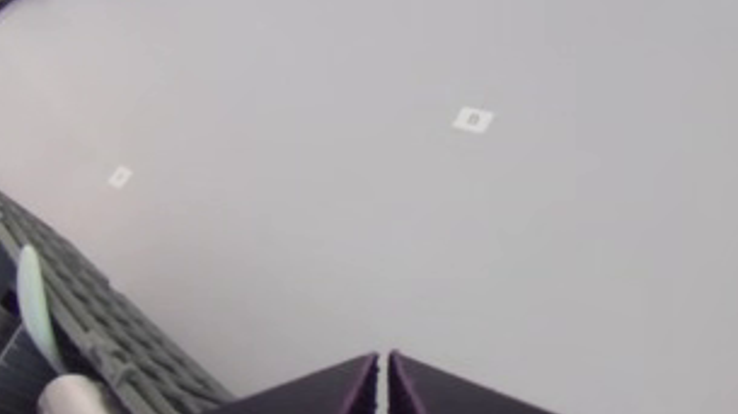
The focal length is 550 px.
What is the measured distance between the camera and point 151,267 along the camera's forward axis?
29.3 centimetres

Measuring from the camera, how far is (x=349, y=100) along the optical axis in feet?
1.043

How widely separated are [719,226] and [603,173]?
6.1 centimetres

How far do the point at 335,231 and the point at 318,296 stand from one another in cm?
3.5

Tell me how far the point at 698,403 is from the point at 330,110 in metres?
0.245

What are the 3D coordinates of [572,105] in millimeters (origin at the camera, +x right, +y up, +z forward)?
(104, 53, 268)

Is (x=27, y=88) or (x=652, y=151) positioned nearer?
(x=652, y=151)

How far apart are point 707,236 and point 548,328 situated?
0.274ft

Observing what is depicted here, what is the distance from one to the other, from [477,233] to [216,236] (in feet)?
0.458

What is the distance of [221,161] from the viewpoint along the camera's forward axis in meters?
0.323

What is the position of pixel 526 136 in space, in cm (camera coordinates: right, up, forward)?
(7.8, 3.5, 26.5)

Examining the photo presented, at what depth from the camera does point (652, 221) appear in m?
0.220

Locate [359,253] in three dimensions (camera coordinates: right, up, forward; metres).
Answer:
(-0.005, -0.021, 0.257)

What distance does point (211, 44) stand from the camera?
15.93 inches

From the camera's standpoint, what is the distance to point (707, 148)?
0.229 m

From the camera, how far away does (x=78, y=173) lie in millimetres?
370

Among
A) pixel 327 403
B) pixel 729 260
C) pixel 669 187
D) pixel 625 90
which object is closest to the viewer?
pixel 327 403

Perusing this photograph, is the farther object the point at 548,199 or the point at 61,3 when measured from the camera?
the point at 61,3

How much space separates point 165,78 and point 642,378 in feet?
1.236

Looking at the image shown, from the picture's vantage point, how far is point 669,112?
0.247 metres

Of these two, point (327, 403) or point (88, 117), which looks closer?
point (327, 403)

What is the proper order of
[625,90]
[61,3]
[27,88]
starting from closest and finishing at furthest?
[625,90]
[27,88]
[61,3]

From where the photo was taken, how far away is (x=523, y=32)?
30.9 cm
